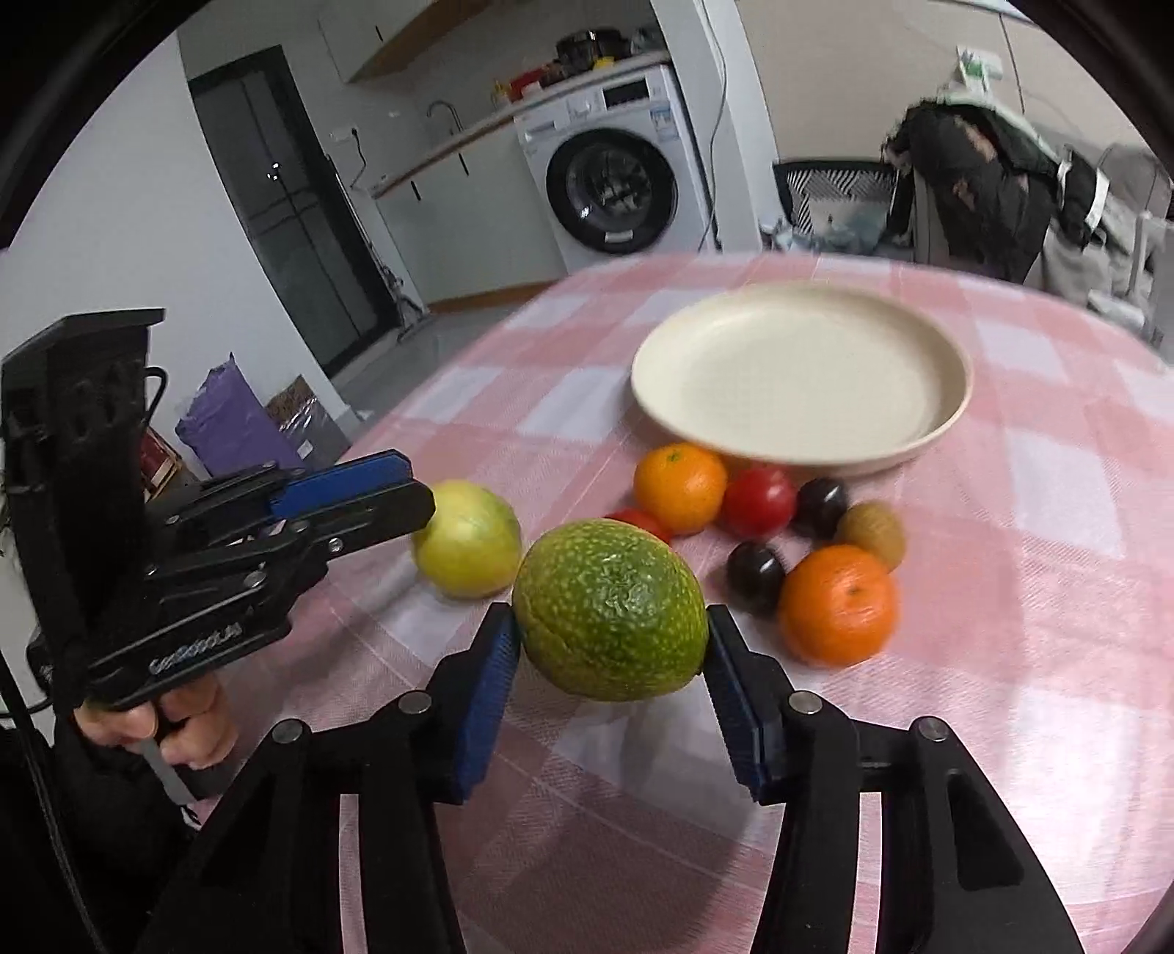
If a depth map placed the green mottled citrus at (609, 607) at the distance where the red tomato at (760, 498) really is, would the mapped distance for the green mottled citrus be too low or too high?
too high
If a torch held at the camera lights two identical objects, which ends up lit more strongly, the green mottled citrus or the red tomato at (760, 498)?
the green mottled citrus
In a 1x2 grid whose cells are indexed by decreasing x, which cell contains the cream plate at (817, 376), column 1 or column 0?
column 0
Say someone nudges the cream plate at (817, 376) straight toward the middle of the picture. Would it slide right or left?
left
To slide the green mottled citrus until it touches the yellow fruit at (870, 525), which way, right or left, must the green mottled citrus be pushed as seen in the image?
right
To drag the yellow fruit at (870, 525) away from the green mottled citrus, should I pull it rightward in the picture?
yes
